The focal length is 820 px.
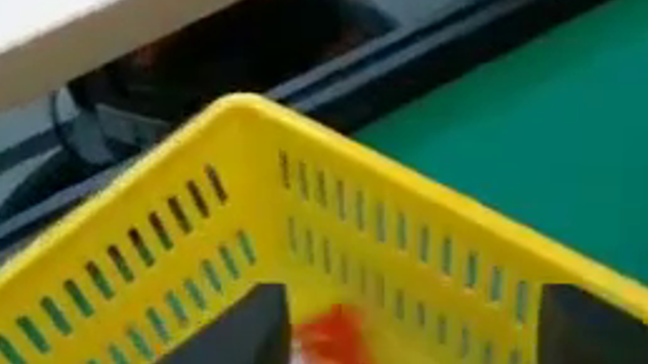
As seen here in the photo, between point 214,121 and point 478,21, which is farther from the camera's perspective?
point 478,21

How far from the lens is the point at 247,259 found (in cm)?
24.8

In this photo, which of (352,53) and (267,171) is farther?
(352,53)

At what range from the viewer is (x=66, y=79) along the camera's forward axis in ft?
1.125

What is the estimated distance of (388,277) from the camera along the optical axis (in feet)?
0.726

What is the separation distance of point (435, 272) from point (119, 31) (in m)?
0.206

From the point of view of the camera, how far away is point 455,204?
0.188m

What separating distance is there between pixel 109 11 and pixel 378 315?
7.59 inches

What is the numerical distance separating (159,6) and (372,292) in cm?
18.6

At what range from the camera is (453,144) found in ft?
0.941

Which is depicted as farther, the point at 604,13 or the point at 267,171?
the point at 604,13

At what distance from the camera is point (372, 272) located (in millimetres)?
227

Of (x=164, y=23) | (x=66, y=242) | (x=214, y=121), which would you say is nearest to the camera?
(x=66, y=242)

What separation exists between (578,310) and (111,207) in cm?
14.4

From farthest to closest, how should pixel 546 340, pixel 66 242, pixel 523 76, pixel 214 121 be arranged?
pixel 523 76
pixel 214 121
pixel 66 242
pixel 546 340

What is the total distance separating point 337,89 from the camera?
29.4cm

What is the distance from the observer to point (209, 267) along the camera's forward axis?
241mm

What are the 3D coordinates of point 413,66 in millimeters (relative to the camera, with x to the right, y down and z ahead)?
(33, -42, 300)

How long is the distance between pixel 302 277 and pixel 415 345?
4.1cm

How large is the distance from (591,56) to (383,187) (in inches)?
5.72

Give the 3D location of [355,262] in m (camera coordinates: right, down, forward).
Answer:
(0.009, 0.023, 0.230)

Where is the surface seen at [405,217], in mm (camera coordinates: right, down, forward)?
(20, 9, 202)

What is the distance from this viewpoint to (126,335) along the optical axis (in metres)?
0.224
